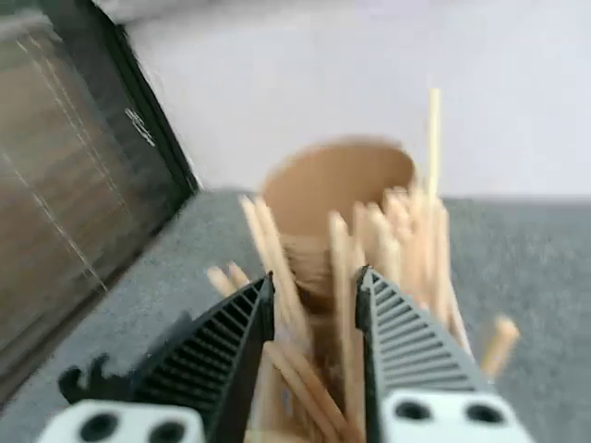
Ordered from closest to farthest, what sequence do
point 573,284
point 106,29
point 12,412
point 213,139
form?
point 573,284, point 12,412, point 106,29, point 213,139

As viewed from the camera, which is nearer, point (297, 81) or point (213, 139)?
point (297, 81)

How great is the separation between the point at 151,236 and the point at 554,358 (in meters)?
0.457

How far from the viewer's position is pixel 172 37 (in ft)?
1.605

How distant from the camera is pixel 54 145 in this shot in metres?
0.478

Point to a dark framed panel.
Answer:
(65, 166)

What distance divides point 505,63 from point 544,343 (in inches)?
8.90

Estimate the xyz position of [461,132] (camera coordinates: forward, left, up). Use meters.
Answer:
(0.406, -0.162, 0.086)

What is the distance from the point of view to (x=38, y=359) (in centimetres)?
43.6

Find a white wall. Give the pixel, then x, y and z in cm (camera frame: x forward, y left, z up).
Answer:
[369,55], at (39.9, -7.2, 15.8)

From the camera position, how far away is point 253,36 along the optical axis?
1.450ft

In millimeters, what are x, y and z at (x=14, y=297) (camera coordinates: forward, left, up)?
(446, 299, -82)

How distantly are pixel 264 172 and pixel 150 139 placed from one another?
0.162 meters

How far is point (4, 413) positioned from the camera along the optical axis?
375mm

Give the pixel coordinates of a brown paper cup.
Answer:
[323,180]

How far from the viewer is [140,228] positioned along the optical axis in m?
0.566

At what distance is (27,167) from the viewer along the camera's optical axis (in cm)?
45.4

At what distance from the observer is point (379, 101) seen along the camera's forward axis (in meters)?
0.424

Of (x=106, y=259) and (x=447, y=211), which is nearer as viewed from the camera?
(x=447, y=211)

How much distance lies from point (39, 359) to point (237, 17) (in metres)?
0.412
